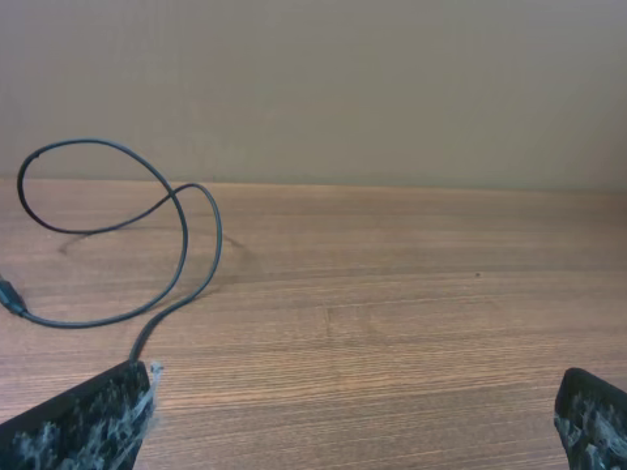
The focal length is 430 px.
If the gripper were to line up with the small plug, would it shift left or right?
left
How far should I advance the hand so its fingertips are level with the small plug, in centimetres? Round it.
21
